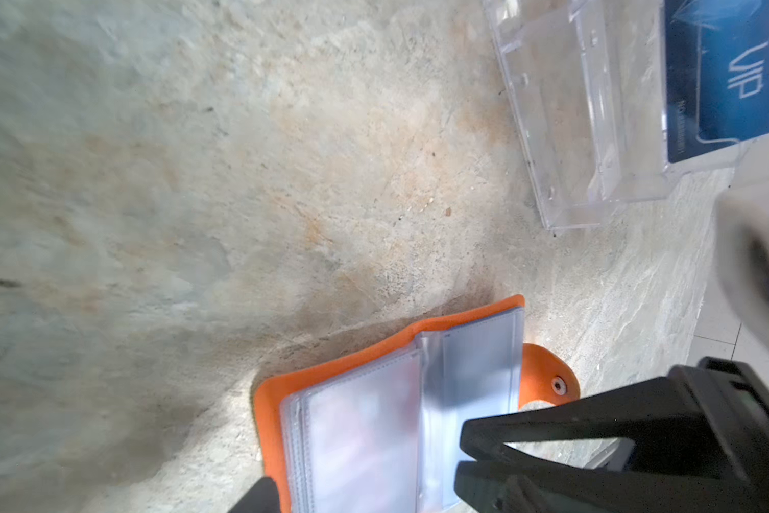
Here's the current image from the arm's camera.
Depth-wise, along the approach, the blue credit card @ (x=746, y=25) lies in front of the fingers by 0.11 meters.
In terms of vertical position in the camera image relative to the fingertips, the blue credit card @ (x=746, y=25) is further up.
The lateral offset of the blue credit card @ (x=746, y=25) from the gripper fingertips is 0.15 meters to the right.
